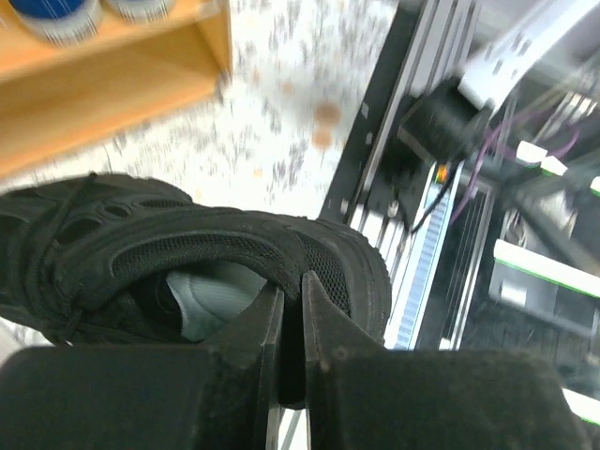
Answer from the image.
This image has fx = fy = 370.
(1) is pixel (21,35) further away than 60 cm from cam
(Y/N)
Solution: N.
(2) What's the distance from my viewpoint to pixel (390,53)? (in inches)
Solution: Looks like 22.1 in.
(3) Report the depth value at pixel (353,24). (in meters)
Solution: Around 0.557 m.
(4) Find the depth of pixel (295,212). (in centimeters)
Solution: The depth is 47.6 cm.
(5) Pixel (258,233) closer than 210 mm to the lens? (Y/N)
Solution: Y.
